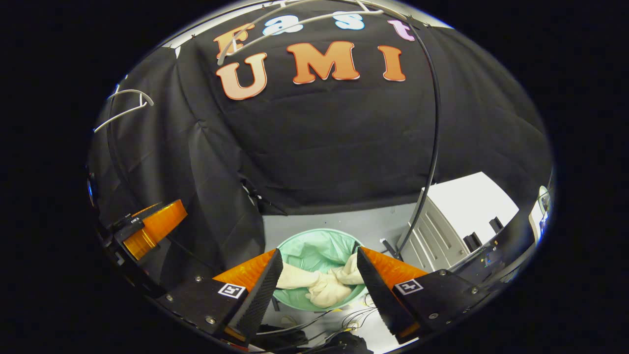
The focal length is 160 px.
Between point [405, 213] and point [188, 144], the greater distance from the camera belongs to point [405, 213].
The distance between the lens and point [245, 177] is 1.077 metres.
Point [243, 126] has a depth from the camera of 0.868 metres.
